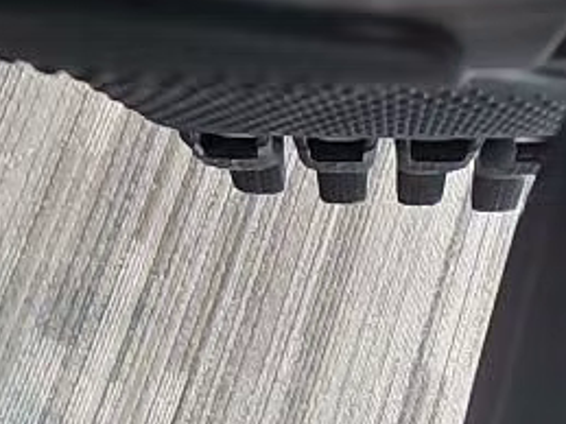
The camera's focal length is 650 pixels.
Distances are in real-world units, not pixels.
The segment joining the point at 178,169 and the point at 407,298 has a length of 26.4 centimeters.
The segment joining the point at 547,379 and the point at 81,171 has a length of 59.3 centimeters.
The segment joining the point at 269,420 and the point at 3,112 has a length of 35.2 centimeters.
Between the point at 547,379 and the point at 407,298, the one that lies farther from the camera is the point at 407,298.
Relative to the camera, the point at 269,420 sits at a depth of 62.7 centimeters.
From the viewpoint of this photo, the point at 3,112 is 59.6 centimeters away.
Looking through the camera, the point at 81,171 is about 60.6 centimeters away.
